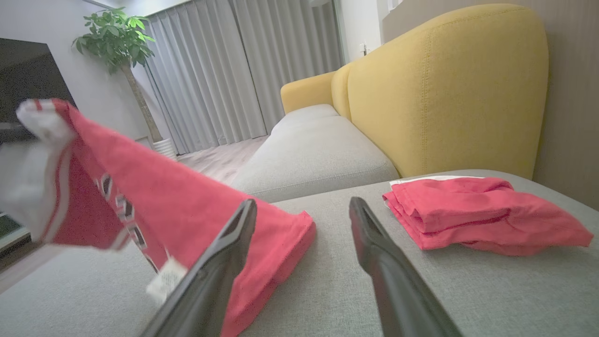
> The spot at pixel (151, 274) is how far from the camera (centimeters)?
35.0 centimeters.
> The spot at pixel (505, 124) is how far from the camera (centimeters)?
Depth: 52.1 centimeters.
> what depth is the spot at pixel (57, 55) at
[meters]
About 2.248 meters.
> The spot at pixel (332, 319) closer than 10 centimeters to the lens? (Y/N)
N
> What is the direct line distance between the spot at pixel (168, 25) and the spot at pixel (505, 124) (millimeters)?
4371 millimeters
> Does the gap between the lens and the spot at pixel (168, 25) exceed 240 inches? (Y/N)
N
